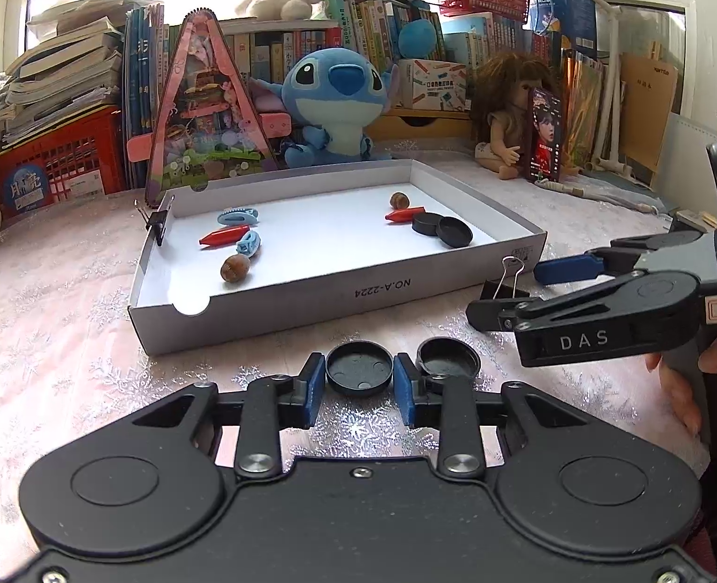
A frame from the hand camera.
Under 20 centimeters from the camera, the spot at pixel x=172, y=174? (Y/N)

N

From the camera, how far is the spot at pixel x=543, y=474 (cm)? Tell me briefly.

5.3 centimeters or so.

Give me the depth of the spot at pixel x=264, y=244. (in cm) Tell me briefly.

Approximately 28.3 centimeters.

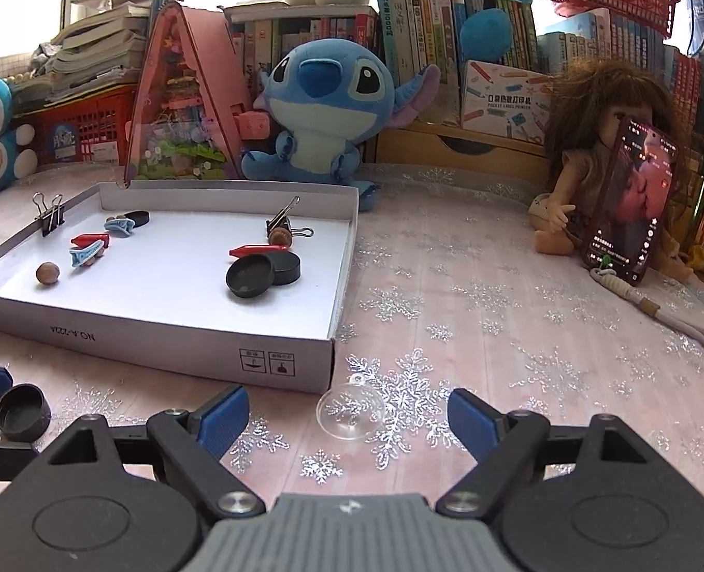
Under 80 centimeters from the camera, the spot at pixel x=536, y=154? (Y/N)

Y

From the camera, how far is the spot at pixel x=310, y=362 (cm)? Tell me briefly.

17.2 centimeters or so.

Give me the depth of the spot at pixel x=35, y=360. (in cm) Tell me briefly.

Approximately 17.4 centimeters.

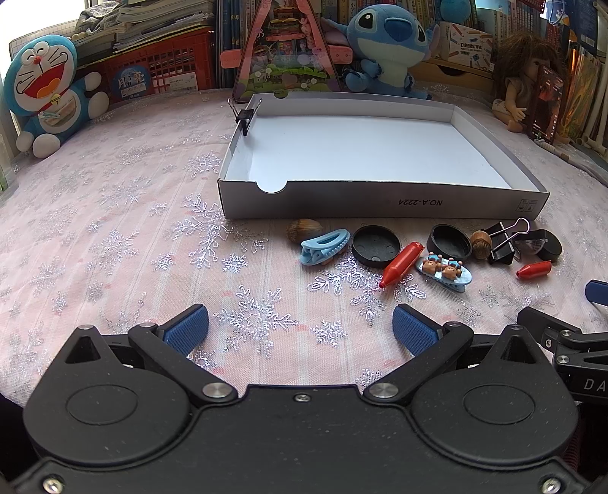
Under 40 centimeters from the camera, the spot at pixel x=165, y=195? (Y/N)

Y

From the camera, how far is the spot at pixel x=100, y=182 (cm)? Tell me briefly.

25.5 centimeters or so.

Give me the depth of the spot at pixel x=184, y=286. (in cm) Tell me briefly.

Approximately 16.3 centimeters.

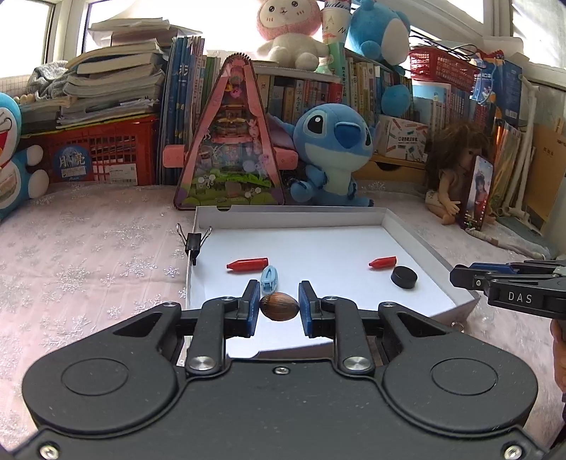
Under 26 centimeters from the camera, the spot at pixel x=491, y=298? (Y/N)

Y

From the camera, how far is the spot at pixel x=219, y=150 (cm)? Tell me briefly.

38.8 centimeters or so.

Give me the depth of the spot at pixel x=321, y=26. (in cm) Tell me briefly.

Approximately 49.0 centimeters.

